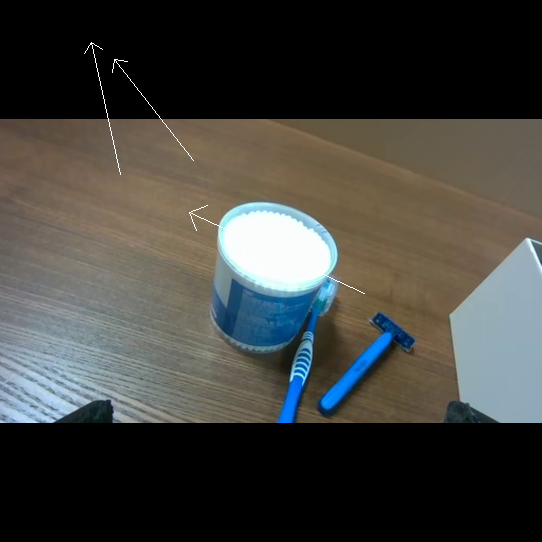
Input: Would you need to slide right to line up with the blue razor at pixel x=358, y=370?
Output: yes
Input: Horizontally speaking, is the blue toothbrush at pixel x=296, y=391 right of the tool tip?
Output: yes
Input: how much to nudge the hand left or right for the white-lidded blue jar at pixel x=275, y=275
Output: left by 0.3 cm
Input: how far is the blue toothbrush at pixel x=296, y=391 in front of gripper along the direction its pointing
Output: approximately 11.7 cm
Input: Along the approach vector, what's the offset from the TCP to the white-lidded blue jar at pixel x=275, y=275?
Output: approximately 13.0 cm
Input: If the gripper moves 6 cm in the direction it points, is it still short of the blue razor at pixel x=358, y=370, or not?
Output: yes
